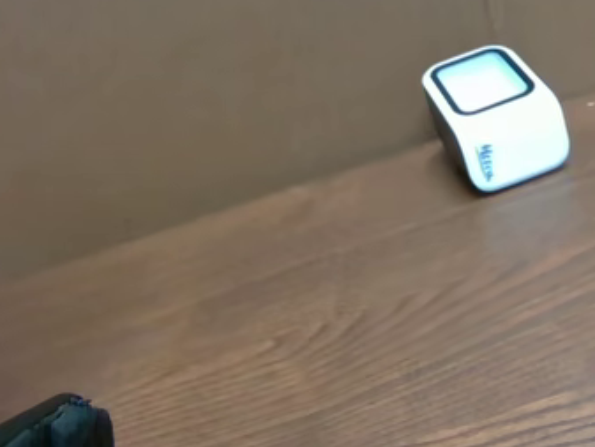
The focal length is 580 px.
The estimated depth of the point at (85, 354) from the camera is 19.4 inches.
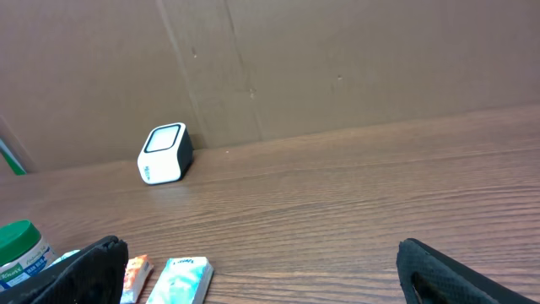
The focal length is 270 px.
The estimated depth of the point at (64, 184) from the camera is 27.5 inches.
